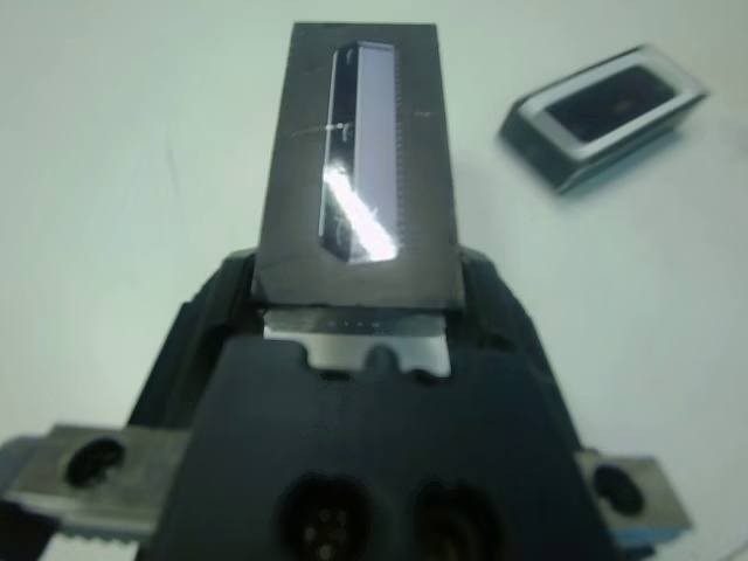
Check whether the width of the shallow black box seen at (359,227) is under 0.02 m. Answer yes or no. No
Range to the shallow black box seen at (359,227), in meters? The shallow black box seen at (359,227) sits about 0.091 m away.
